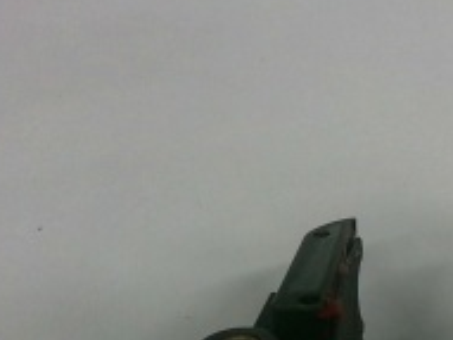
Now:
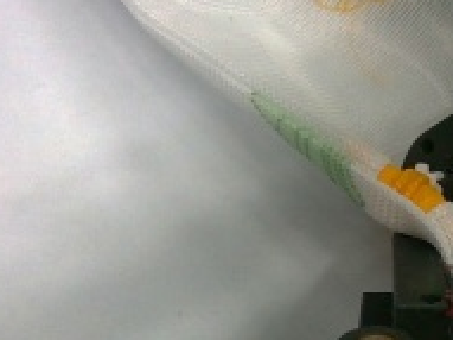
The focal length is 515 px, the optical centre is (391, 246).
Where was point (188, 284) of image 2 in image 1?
out of view
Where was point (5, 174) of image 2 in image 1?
out of view
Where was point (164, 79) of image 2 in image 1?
out of view
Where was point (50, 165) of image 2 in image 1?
out of view
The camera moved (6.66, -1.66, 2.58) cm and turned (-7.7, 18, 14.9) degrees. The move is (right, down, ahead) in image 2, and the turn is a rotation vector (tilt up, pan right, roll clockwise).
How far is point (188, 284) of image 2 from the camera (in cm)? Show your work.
Same point in image 1: out of view, so can't triangulate
Depth by eye ≈ 12.1 cm
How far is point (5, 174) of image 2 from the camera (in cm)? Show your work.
Same point in image 1: out of view, so can't triangulate
Depth by eye ≈ 12.0 cm
